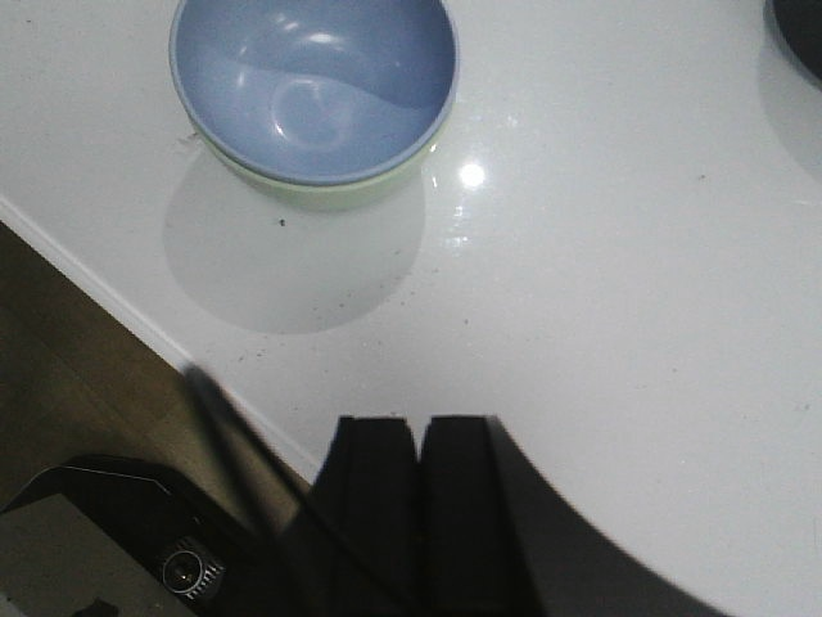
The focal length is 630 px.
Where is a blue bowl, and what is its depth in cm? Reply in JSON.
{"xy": [315, 93], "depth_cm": 35.8}
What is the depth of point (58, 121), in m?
0.362
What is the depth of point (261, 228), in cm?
34.5
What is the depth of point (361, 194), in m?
0.301
